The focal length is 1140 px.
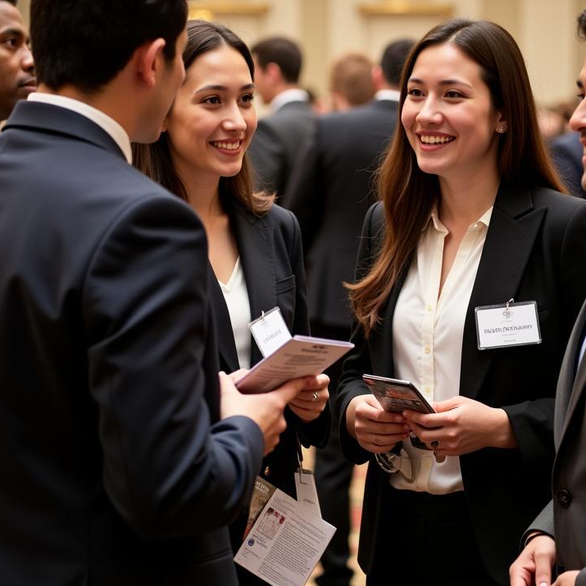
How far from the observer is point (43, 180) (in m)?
1.56

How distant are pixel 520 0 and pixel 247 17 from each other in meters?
2.57

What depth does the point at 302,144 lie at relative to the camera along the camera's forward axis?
5.85 metres

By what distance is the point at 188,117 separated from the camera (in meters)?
2.50

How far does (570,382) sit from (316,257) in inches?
119

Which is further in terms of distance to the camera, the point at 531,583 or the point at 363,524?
the point at 363,524

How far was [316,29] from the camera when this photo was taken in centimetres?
1076

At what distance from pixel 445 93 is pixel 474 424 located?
0.74m

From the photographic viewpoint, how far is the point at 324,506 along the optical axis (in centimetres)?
455

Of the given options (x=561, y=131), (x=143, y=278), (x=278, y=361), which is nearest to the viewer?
(x=143, y=278)

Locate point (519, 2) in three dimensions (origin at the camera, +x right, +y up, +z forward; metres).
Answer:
(2.13, 2.73, 10.60)

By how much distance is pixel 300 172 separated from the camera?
501 cm

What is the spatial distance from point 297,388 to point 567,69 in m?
9.47

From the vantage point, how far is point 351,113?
5.01m

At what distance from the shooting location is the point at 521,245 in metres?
2.40

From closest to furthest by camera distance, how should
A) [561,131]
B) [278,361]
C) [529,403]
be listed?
1. [278,361]
2. [529,403]
3. [561,131]

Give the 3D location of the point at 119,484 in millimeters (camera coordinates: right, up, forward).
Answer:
(-221, -244, 1469)

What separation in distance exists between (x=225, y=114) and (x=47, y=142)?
0.94 metres

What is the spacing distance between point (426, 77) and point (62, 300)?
1.28 metres

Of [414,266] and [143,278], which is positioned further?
[414,266]

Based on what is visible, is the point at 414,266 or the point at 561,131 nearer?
the point at 414,266

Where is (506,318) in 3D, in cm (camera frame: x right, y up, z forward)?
(44, -5, 234)

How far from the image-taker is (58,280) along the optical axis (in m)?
1.49
